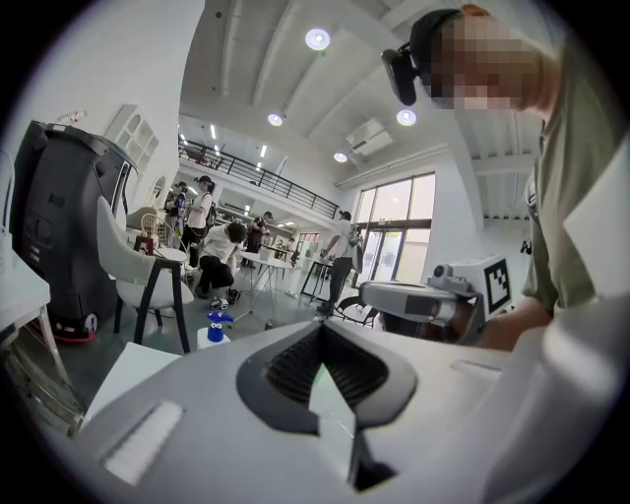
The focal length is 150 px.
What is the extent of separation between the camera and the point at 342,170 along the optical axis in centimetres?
642.4

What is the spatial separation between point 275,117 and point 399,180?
15.654 ft

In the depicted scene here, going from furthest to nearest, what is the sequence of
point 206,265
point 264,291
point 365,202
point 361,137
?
1. point 365,202
2. point 361,137
3. point 264,291
4. point 206,265

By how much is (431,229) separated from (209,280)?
4.58 meters

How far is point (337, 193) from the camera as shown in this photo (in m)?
6.60

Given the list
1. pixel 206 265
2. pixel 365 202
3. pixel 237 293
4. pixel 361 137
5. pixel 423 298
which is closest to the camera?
pixel 423 298

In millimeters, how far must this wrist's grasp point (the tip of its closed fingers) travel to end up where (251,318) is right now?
1621

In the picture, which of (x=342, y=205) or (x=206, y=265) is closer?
(x=206, y=265)

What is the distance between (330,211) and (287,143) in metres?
3.40

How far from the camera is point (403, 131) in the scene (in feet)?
11.72

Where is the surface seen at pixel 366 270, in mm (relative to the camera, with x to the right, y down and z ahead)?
(1747, 688, 5162)

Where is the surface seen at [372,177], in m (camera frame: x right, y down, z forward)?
(2.164, -2.931, 5.347)

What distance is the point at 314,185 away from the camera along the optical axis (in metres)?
6.12

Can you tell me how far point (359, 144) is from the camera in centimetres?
415.3

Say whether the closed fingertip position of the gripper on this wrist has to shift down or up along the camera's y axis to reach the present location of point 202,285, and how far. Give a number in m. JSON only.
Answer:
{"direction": "down", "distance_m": 0.360}

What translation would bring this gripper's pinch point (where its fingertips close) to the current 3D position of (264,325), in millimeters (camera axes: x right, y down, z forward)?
(-554, 701, 1252)

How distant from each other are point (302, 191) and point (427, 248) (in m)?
4.98

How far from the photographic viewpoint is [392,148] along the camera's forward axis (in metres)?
4.38

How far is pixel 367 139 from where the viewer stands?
3982 mm

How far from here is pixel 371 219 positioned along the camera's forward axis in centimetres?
549.7

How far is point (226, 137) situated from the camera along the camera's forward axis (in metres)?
4.54

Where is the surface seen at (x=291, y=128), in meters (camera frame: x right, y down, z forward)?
(-1.057, -4.950, 4.910)

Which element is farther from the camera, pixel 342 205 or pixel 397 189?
pixel 342 205

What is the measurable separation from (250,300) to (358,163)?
6108 mm

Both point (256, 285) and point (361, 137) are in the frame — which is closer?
point (256, 285)

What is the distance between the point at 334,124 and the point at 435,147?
3.44m

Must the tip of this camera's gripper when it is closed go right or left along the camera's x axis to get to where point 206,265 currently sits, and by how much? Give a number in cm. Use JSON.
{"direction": "left", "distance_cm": 129.7}
